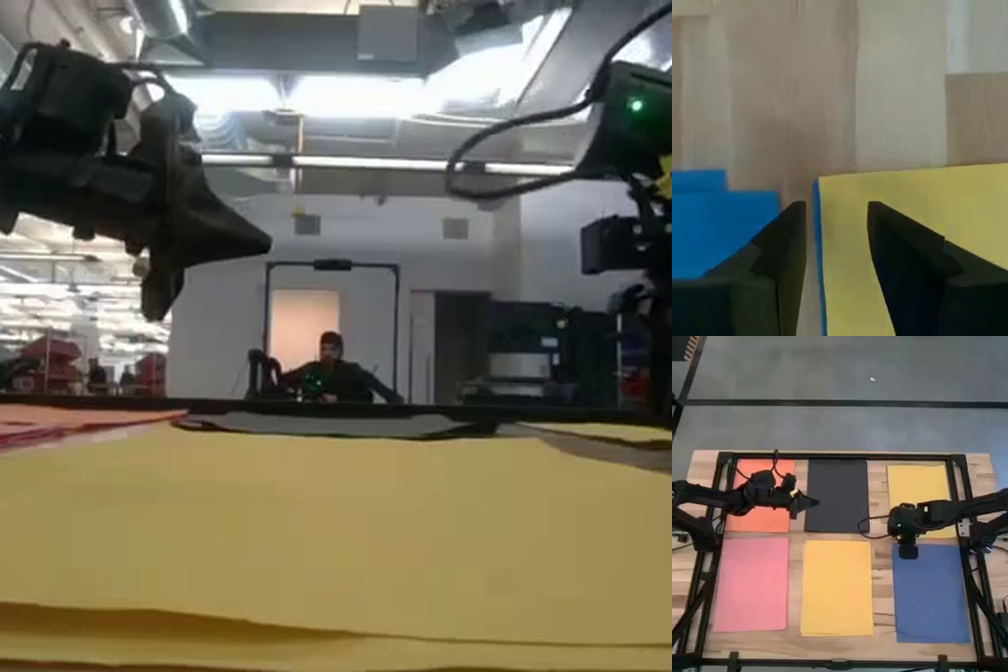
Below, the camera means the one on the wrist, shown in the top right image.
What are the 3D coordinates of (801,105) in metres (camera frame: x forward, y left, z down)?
(0.112, 0.015, -0.023)

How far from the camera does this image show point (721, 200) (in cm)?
11.0

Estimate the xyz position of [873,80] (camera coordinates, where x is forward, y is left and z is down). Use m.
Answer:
(0.115, -0.012, -0.033)

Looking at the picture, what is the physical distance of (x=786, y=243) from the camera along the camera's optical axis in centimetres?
7.2

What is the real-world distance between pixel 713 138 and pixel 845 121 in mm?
50

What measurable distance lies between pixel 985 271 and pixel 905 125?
6.5 cm

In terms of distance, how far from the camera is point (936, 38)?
0.119m

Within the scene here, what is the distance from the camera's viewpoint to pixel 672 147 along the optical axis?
0.357 feet

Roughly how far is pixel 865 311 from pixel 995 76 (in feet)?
0.343

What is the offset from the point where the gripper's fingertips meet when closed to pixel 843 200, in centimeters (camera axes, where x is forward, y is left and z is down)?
(0.6, -0.2, -0.7)

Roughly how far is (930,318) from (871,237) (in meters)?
0.036

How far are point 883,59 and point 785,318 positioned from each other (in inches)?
3.68

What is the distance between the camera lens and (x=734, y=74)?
0.111m

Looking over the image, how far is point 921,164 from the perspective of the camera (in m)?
0.120

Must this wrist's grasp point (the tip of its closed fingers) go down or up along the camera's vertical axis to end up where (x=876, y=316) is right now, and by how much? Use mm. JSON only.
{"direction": "down", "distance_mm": 38}

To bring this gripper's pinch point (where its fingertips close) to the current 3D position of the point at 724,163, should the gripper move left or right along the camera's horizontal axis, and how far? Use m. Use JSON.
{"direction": "left", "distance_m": 0.044}

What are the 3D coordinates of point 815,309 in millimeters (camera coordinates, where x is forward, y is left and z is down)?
(116, 9, 54)

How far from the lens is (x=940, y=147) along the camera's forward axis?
12.1 cm

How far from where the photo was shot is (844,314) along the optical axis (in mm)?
117

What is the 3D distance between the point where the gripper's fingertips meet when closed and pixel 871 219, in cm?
1.4

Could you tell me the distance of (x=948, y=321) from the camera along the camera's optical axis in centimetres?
6.0

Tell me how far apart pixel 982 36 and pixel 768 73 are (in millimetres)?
84
